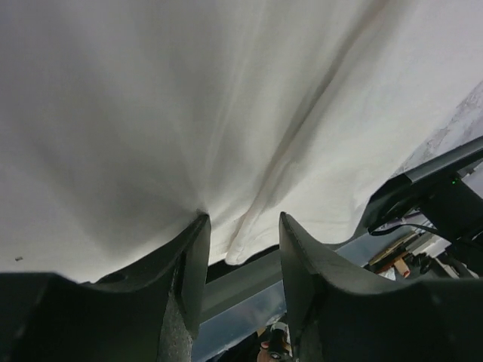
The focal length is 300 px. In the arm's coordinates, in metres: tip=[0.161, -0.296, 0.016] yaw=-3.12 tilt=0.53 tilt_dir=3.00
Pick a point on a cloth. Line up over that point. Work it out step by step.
Cloth: pixel (152, 112)
Where the gripper would land: (233, 204)
Error right in the picture ≈ -0.023 m
Error up in the picture ≈ 0.064 m
Picture right, in the arm's axes = (cos(yaw), sin(yaw)) = (cos(-3.12), sin(-3.12)) = (-1.000, -0.022)
Picture up, in the arm's axes = (-sin(yaw), cos(yaw)) = (0.022, -1.000)
Move = error right · picture right + error up · picture up = -0.023 · (-1.000, -0.022) + 0.064 · (0.022, -1.000) = (0.024, -0.063) m
Target = tip + move = (0.161, -0.296) + (0.024, -0.063) = (0.185, -0.359) m
Distance to move = √(0.024² + (-0.063)²) = 0.067 m
Lined up already (within 0.02 m)? 0.067 ≥ 0.02, so no
